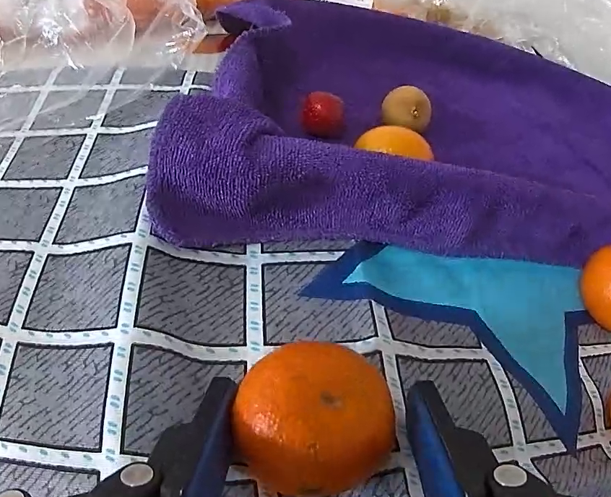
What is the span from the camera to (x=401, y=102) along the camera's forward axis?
0.21 metres

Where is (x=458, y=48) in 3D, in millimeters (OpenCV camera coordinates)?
(115, -155, 303)

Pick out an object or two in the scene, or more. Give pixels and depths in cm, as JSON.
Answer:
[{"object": "large orange", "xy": [314, 419], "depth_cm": 9.4}]

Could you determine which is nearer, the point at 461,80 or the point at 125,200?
the point at 125,200

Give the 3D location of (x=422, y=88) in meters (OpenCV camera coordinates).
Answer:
(0.078, -0.108, 0.278)

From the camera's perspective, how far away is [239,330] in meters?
0.14

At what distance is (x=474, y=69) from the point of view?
30.9cm

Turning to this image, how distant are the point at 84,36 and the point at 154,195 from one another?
0.542ft

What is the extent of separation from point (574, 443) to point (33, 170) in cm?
25.0

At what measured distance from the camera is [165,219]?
150mm

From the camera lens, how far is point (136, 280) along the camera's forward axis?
0.14 m

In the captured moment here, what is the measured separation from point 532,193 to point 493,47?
0.21 m

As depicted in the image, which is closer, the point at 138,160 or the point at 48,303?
the point at 48,303

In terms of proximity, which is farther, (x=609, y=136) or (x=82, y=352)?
(x=609, y=136)

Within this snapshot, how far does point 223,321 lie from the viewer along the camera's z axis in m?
0.14

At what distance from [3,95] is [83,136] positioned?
0.08 meters

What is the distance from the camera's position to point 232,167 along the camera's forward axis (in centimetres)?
14.1

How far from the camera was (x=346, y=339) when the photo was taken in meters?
0.14
